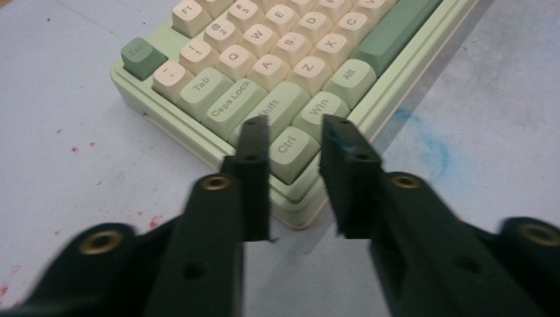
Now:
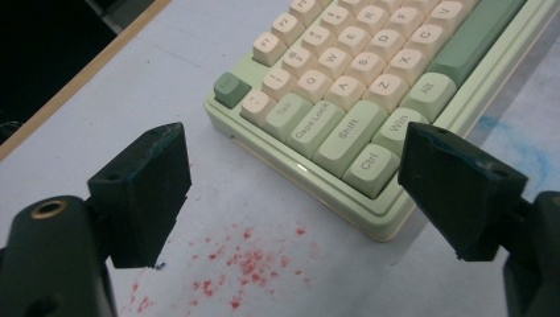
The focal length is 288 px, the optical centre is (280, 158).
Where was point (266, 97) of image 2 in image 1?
[182, 69]
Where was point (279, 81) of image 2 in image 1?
[198, 53]
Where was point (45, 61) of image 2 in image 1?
out of view
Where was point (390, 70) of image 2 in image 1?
[315, 53]
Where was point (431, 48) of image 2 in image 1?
[355, 35]
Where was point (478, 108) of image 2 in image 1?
[395, 99]
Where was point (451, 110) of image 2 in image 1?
[369, 98]
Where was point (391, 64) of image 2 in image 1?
[317, 46]
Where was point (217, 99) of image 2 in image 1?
[126, 68]
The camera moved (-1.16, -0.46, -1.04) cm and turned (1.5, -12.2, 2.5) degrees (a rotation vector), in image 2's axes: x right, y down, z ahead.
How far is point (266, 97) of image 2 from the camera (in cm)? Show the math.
In image 1: (182, 69)
Lens distortion: small
With the camera's turn undone = (182, 69) rotated by (-1.5, 12.2, -2.5) degrees = (244, 84)
Shift in x = 244 - 266 = -22 px
Pixels from centre = 244 - 280 = -36 px
Depth = (focal length * move right - pixels from centre * move ahead) / shift = (288 * (-1.16) - (-36) * (-1.04)) / (-22) = (-334.08 - 37.44) / (-22) = -371.52 / (-22) = 16.9 cm
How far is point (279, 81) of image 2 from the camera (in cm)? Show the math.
In image 1: (198, 53)
Lens distortion: small
With the camera's turn undone = (198, 53) rotated by (-1.5, 12.2, -2.5) degrees = (258, 67)
Shift in x = 258 - 279 = -21 px
Pixels from centre = 258 - 280 = -22 px
Depth = (focal length * move right - pixels from centre * move ahead) / shift = (288 * (-1.16) - (-22) * (-1.04)) / (-21) = (-334.08 - 22.88) / (-21) = -356.96 / (-21) = 17.0 cm
